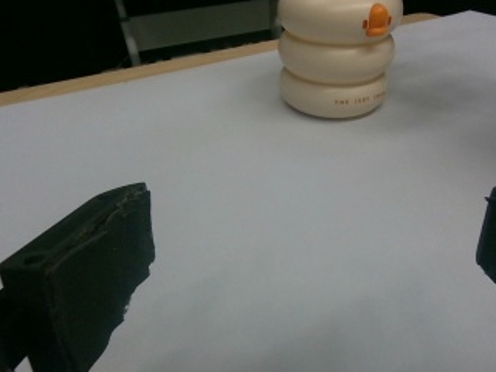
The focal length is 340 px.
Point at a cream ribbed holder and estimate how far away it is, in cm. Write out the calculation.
Location: (337, 45)
Endpoints: (281, 58), (391, 58)
Apparent span = 391 - 281 = 110 px
True span ~ 9.2 cm
Depth = focal length * true span / apparent span = 340 * 9.2 / 110 = 28.4 cm
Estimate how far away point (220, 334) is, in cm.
15.4
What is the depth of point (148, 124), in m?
0.300
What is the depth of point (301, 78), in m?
0.291
